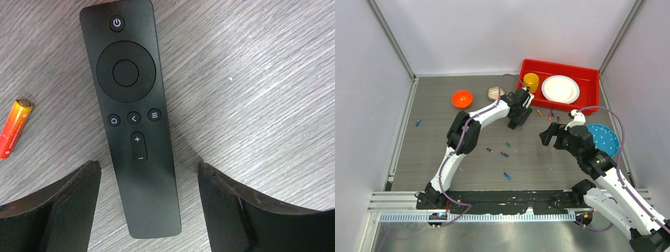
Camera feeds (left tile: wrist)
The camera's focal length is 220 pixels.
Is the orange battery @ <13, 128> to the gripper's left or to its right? left
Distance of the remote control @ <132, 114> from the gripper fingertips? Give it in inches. 1.6 in
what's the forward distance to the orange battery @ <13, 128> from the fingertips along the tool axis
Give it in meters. 0.012 m
